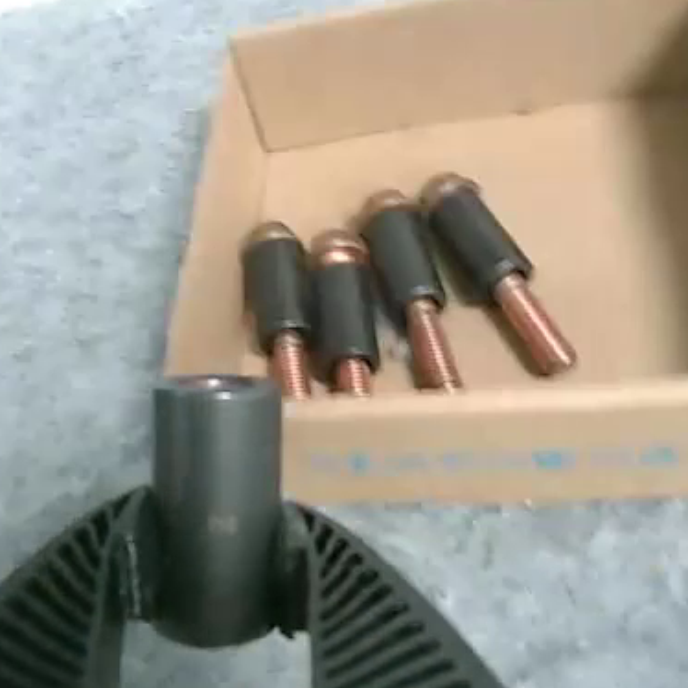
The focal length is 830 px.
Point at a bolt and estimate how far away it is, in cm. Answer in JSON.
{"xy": [468, 229], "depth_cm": 24.8}
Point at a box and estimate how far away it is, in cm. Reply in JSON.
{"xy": [607, 96], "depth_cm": 28.0}
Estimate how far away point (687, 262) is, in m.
0.238
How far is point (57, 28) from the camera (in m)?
0.404
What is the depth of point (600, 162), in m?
0.267
